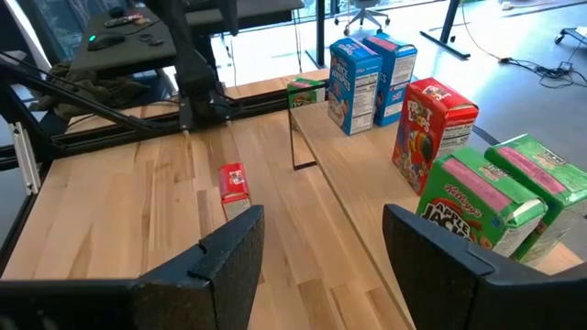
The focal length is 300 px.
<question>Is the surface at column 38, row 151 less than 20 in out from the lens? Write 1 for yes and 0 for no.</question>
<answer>0</answer>
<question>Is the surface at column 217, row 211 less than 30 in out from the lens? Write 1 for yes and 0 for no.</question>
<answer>1</answer>
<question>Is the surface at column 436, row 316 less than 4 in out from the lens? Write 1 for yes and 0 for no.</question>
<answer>1</answer>
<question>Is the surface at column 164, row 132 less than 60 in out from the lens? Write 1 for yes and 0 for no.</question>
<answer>1</answer>
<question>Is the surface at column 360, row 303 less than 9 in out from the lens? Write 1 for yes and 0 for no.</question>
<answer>0</answer>
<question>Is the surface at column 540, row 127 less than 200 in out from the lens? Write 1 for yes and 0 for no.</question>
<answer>1</answer>
